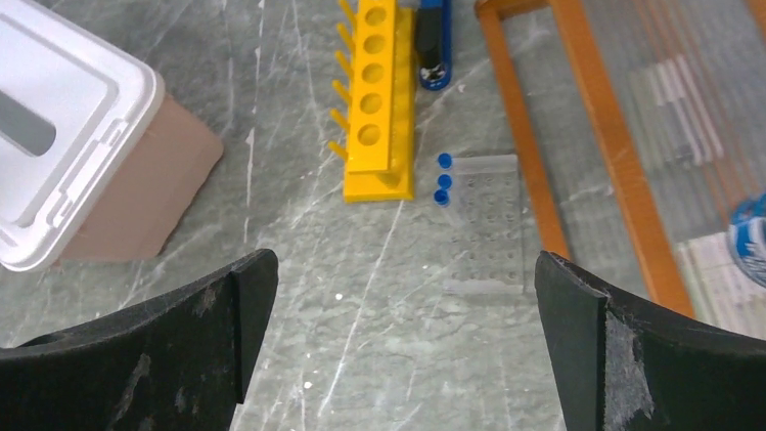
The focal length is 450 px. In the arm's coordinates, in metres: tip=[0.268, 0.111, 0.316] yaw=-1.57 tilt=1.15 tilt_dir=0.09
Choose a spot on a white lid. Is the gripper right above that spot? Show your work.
White lid: pixel (72, 94)
Going straight down, the gripper lands at: (479, 307)
Offset right in the picture ≈ -0.358 m
Offset up in the picture ≈ 0.189 m
Picture right, in the arm's axes = (cos(yaw), sin(yaw)) = (cos(-1.57), sin(-1.57)) = (0.001, -1.000)
Picture up, in the arm's axes = (-sin(yaw), cos(yaw)) = (1.000, 0.001)
Move = offset right × picture right + offset up × picture up = -0.358 × (0.001, -1.000) + 0.189 × (1.000, 0.001) = (0.189, 0.358) m
New position = tip + move = (0.268, 0.111) + (0.189, 0.358) = (0.457, 0.469) m
Length of the move = √(0.189² + 0.358²) = 0.405 m
Lined up (within 0.02 m)? 0.405 ≥ 0.02, so no
